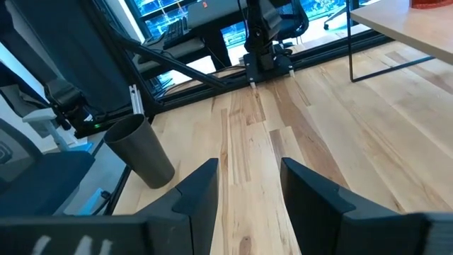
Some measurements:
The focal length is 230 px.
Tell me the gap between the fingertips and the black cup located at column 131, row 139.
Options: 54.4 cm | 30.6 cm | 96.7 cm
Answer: 30.6 cm
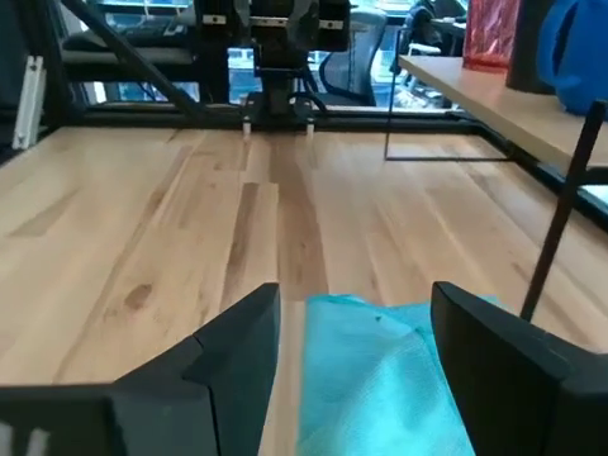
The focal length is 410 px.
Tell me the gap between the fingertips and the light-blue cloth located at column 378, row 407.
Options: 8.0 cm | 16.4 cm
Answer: 16.4 cm
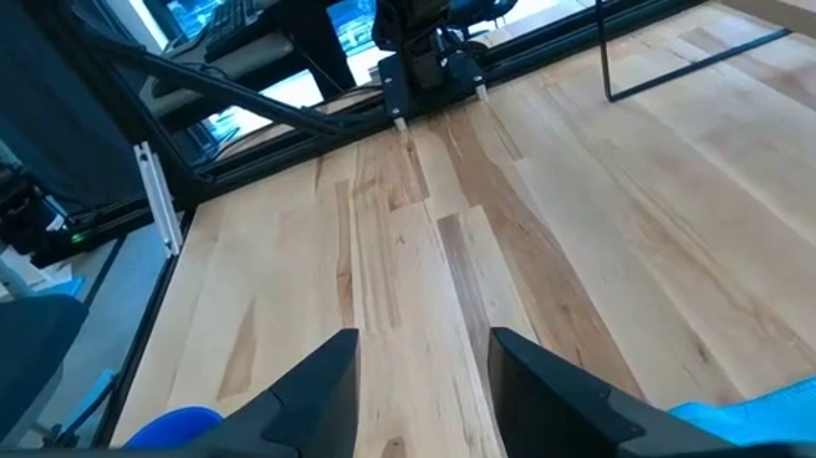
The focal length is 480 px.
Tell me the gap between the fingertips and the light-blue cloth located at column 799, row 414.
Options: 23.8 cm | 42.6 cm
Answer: 23.8 cm
